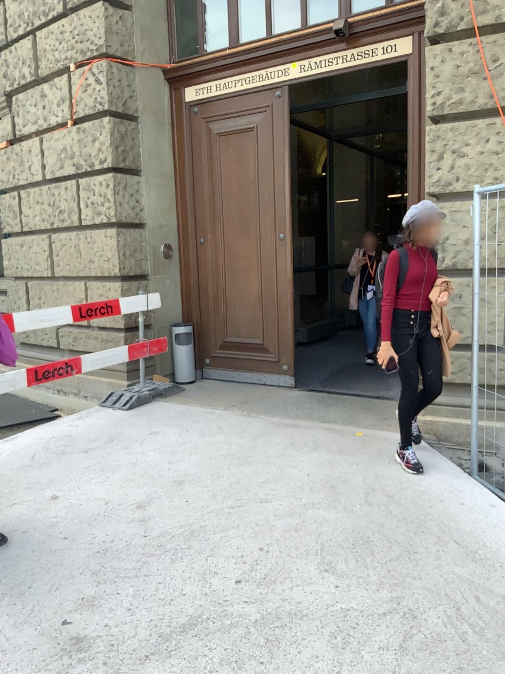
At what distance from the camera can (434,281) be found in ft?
11.4

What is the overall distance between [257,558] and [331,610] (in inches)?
19.2

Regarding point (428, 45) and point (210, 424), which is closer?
point (428, 45)

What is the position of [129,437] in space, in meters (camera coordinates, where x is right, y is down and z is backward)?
(-0.94, 0.77, -4.27)

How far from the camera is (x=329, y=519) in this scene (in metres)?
2.97

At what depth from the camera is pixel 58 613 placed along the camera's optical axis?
2.30m

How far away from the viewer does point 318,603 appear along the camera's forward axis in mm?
2299

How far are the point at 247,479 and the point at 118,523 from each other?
84 cm

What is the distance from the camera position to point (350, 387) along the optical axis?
4977 mm

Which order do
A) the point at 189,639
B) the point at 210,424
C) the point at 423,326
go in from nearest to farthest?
the point at 189,639 < the point at 423,326 < the point at 210,424

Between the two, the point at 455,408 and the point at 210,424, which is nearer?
the point at 455,408

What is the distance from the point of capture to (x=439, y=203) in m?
3.78

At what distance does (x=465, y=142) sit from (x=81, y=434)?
136 inches

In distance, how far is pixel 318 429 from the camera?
4277 millimetres

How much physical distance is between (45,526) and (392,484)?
196cm

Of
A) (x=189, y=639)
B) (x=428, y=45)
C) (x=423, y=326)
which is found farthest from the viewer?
(x=428, y=45)

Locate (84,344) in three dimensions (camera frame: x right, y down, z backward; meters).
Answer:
(-1.50, 0.09, -4.98)

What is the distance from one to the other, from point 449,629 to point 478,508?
1023 mm

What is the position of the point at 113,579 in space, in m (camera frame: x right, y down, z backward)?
(-0.63, 1.09, -2.52)

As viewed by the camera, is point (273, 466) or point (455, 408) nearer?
point (273, 466)

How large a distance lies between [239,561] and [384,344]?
5.00 feet

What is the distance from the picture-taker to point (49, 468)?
12.3ft

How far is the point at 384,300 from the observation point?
3455mm
